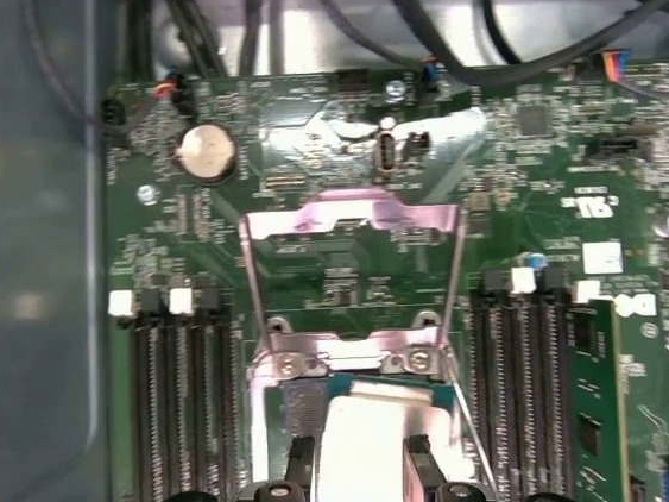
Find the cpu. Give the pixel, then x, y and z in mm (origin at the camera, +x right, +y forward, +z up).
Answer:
(364,426), at (10, 161, -61)

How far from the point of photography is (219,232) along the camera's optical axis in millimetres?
177

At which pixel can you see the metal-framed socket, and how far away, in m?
(352, 359), 0.168 m

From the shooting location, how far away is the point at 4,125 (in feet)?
0.424

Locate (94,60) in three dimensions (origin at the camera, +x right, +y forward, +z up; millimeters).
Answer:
(-90, 177, 72)

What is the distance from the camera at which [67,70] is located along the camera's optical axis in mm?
161

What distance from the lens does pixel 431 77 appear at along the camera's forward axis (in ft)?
0.540

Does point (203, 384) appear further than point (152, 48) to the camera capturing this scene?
No

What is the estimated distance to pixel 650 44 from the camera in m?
0.192

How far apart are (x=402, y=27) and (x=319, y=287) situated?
113mm

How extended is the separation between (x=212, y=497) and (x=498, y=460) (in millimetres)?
107

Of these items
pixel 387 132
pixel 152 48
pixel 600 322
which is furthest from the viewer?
pixel 152 48

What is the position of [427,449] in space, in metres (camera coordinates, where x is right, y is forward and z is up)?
(0.029, 0.146, -0.062)

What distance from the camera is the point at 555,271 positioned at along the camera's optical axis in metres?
0.159

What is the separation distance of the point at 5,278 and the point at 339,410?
110 mm

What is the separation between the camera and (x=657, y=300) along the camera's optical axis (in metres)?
0.175

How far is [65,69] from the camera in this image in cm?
16.0

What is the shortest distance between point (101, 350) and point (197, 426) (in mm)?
45
